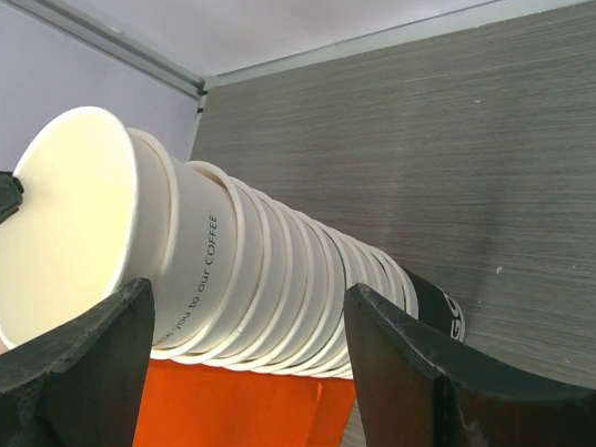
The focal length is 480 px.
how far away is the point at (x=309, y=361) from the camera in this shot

Approximately 23.7 centimeters.

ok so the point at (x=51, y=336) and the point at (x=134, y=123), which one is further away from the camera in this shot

The point at (x=134, y=123).

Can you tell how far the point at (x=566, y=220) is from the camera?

Approximately 34.9 centimeters.

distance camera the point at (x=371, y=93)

Approximately 50.2 centimeters.

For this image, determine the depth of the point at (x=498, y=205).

Approximately 38.4 centimeters.

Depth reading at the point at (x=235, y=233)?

Approximately 17.9 centimeters.

